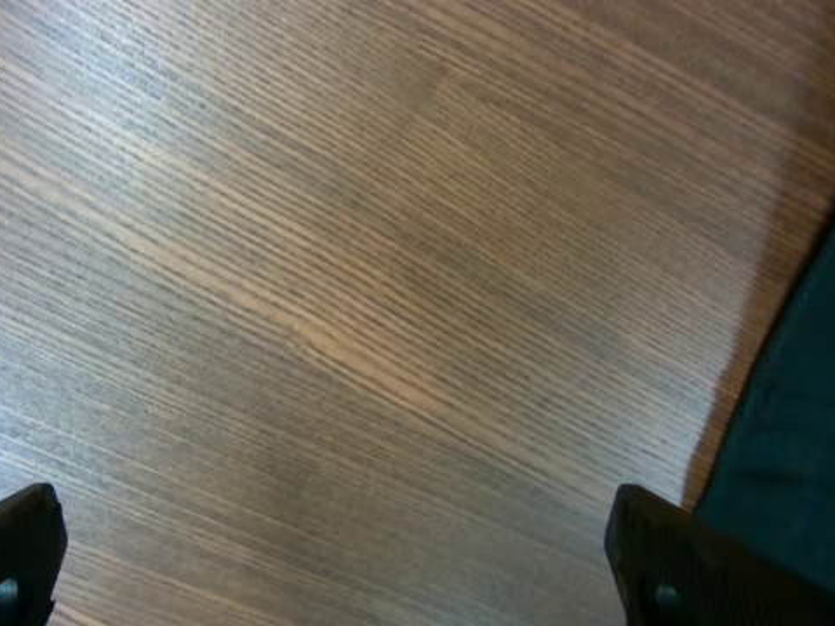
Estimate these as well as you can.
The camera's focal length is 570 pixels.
Q: How much more forward travel do the fingers need to be level with the dark fabric near (801, 489)? A rough figure will do.
A: roughly 9 centimetres
Q: How far apart sideways are the gripper tips and the dark fabric near (801, 489), and in what direction? A rough figure will do.
A: right 17 centimetres
